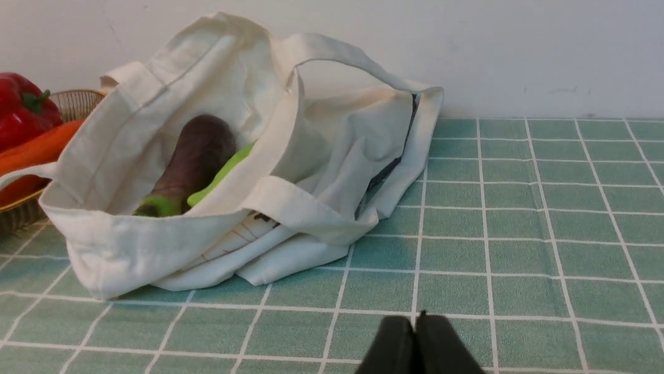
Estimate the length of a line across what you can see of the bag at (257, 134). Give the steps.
True size ~ 24.1 cm
Edge pixels: (94, 296), (348, 45)
Size in pixels = sqrt((348 - 94)**2 + (296 - 45)**2) = 357 px
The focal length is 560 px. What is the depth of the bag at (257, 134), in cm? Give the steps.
Distance = focal length * true size / size in pixels = 560 * 24.1 / 357 = 37.8 cm
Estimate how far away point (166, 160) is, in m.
0.461
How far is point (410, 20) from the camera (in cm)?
53.0
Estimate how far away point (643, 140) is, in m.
0.524
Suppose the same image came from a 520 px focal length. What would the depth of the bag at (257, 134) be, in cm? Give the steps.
Distance = focal length * true size / size in pixels = 520 * 24.1 / 357 = 35.1 cm
